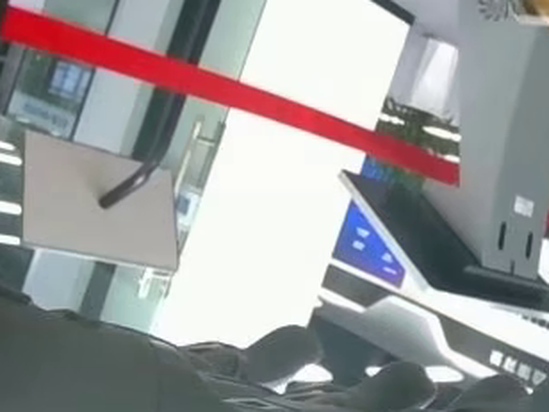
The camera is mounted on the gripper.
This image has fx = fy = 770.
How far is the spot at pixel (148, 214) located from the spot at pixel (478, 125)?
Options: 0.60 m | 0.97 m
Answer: 0.60 m
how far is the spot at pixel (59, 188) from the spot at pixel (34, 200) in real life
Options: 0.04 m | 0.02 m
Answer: 0.04 m
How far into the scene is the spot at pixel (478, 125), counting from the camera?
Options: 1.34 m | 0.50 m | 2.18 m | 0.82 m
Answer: 1.34 m
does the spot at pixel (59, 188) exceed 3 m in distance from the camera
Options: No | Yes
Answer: No
